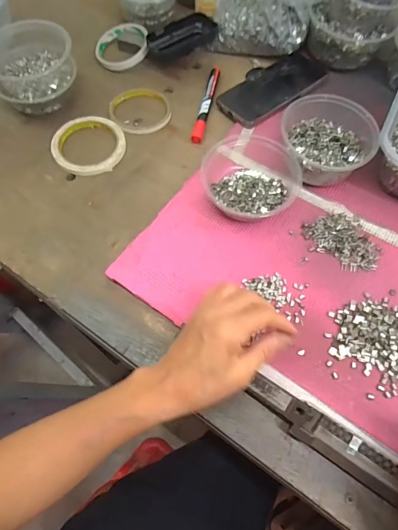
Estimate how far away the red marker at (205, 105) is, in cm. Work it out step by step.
Edges: (215, 67), (195, 143)
True span across the line of sight ≈ 11.5 cm
Span in the image = √((215 − 195)² + (143 − 67)²) = 79 px
Focal length ≈ 370 px
Depth = focal length × true span / span in the image = 370 × 11.5 / 79 = 53.9 cm
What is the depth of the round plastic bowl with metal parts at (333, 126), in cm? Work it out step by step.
Edges: (281, 135), (379, 135)
True span across the line of sight ≈ 12.3 cm
Span in the image = 379 − 281 = 98 px
Depth = focal length × true span / span in the image = 370 × 12.3 / 98 = 46.4 cm
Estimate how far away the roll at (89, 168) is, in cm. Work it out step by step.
Edges: (50, 146), (126, 146)
True span across the line of sight ≈ 10.5 cm
Span in the image = 126 − 50 = 76 px
Depth = focal length × true span / span in the image = 370 × 10.5 / 76 = 51.1 cm
